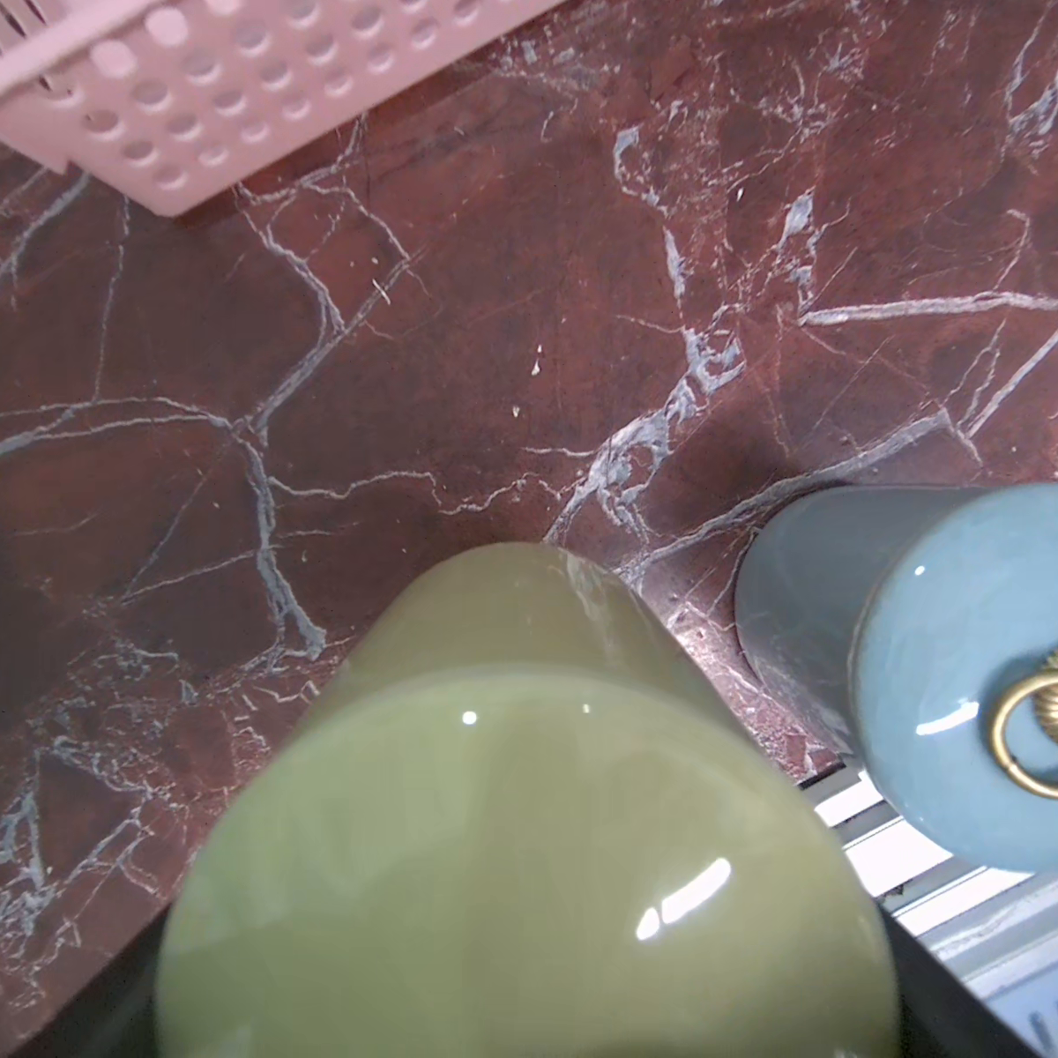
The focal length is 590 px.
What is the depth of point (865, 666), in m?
0.129
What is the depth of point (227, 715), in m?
0.221
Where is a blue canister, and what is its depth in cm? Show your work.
Position in the image: (991, 633)
Edges: (979, 489), (984, 865)
Apparent size = sqrt((984 - 979)**2 + (865 - 489)**2) = 376 px
Physical size ~ 7.5 cm
Depth = focal length * physical size / apparent size = 590 * 7.5 / 376 = 11.8 cm
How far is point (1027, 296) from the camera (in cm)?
20.4
